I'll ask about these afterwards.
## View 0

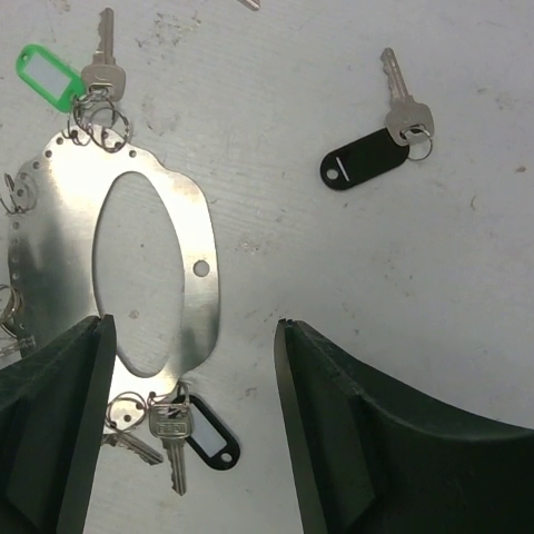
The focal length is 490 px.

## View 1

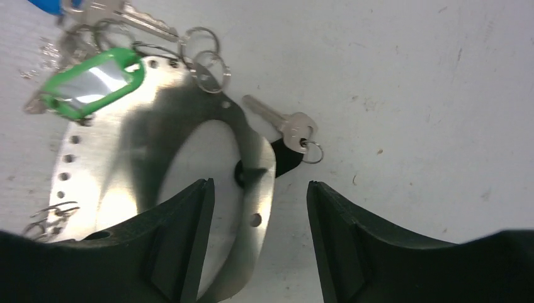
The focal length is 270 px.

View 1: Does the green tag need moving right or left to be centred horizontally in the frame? right
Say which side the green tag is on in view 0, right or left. left
